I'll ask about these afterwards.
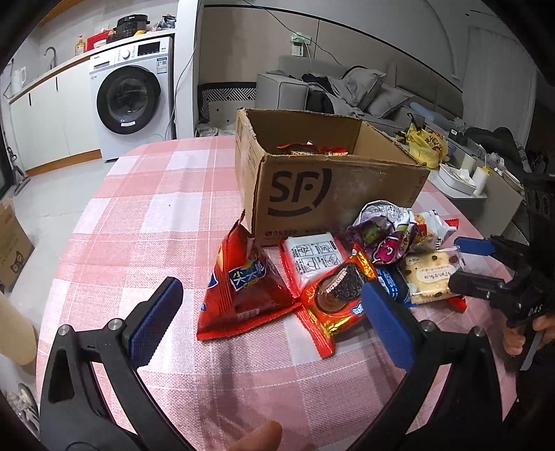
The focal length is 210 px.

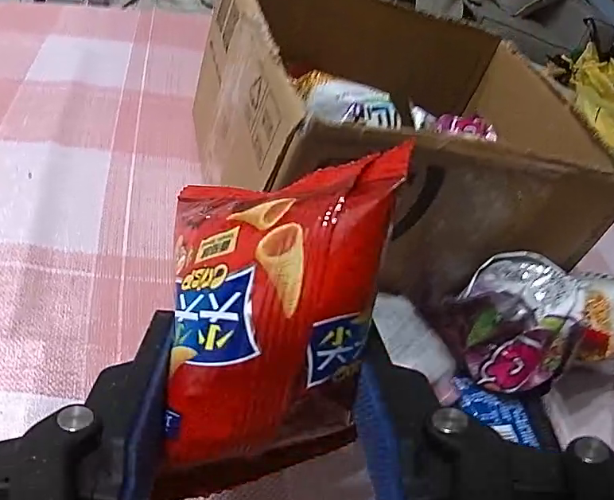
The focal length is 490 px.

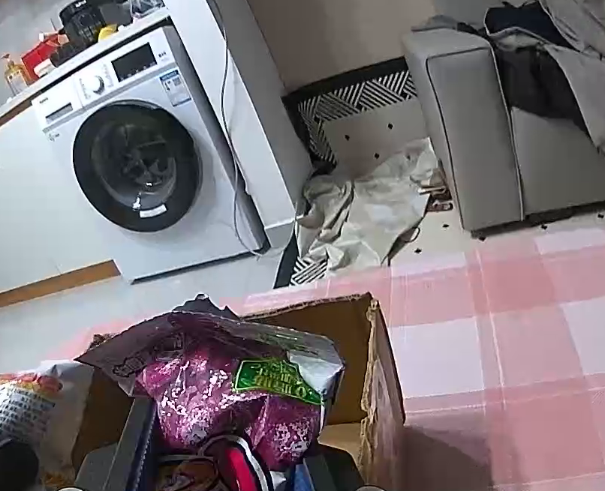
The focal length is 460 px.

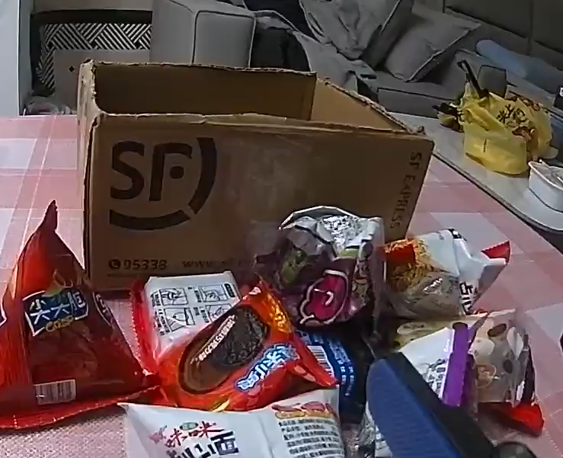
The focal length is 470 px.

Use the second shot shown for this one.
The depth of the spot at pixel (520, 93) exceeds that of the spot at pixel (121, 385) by 27.0 cm.
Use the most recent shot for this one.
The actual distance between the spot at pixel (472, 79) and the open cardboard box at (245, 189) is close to 120.2 cm.
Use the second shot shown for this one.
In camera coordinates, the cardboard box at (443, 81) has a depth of 38.5 cm.
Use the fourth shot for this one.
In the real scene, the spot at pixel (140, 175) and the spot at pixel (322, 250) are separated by 11.2 cm, point to point.
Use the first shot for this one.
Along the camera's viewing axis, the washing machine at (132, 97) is 133.5 cm out.
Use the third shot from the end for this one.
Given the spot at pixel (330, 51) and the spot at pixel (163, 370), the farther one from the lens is the spot at pixel (330, 51).
